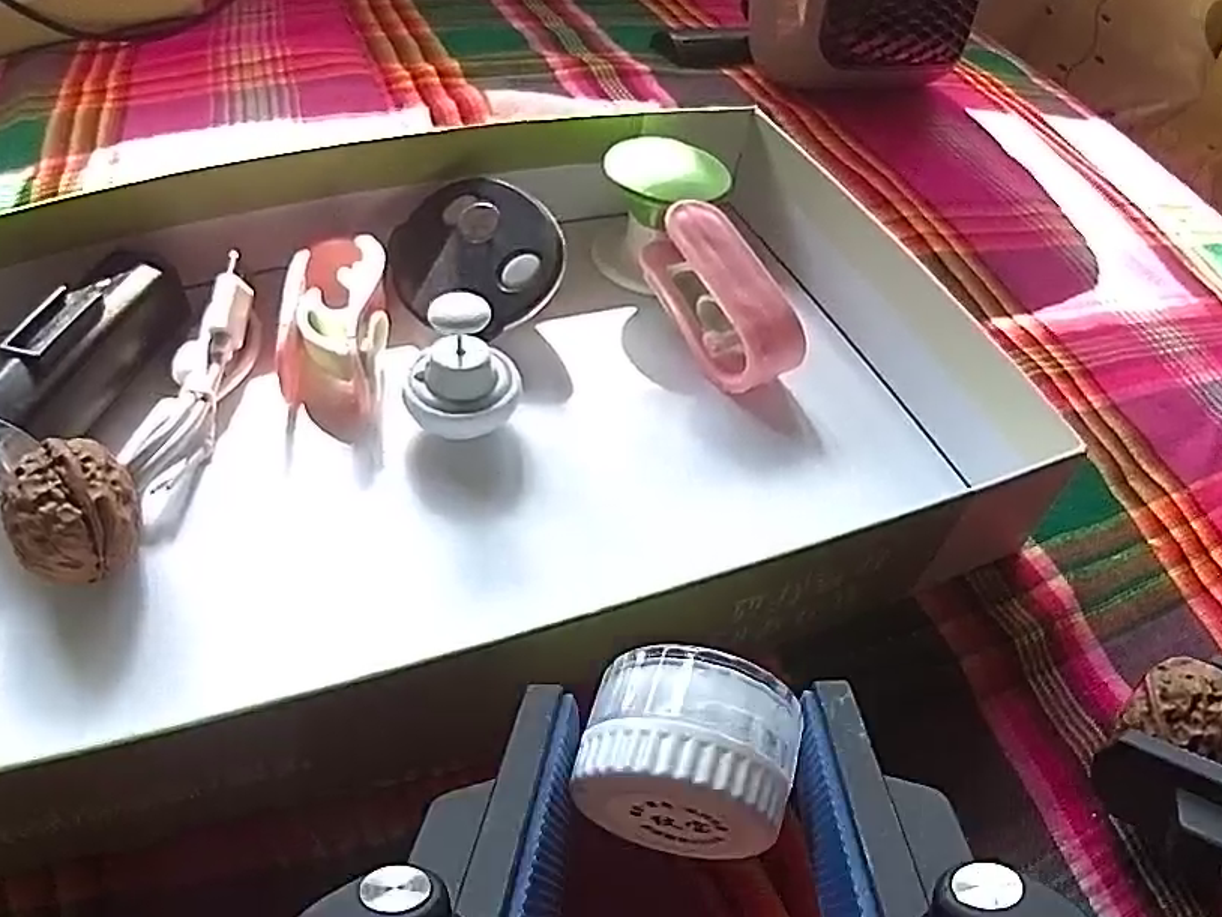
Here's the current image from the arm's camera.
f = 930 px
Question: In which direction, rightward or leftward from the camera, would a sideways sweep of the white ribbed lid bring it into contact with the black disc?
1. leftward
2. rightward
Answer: 1.

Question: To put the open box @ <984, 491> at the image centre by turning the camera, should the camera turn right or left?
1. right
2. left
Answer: 1.

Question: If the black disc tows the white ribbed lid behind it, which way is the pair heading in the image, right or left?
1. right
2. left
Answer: 2.

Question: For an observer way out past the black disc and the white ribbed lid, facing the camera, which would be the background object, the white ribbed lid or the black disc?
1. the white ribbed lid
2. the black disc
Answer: 1.

